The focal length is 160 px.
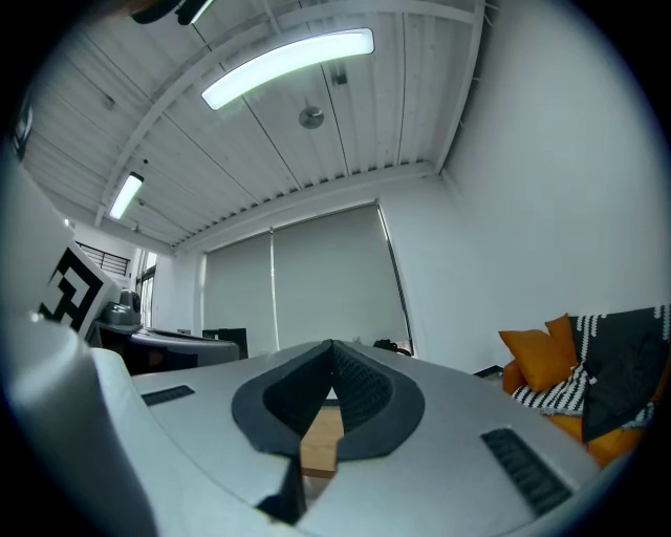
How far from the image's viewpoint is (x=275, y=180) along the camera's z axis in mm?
1927

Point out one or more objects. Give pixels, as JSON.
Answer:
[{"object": "table", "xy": [321, 437]}]

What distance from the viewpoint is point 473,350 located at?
128.7 centimetres

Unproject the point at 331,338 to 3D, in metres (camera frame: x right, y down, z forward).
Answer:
(-0.046, 0.918, 1.860)

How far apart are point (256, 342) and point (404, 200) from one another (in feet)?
9.46

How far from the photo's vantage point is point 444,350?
4.516ft

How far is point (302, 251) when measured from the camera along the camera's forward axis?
2234 mm

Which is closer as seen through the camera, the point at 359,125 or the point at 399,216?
the point at 359,125

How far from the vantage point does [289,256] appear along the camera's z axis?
7.411 feet

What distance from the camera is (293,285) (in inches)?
84.06

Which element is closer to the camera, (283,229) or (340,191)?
(340,191)

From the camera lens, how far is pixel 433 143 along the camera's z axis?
5.153 feet

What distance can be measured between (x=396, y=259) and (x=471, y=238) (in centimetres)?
101.3

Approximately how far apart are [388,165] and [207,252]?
11.954 ft

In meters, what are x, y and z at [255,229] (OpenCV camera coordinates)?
(-1.309, -0.579, 2.387)

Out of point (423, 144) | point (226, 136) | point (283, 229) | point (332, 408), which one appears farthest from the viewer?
point (283, 229)

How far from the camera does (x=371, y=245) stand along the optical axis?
2043mm

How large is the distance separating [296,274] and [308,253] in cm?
34.4
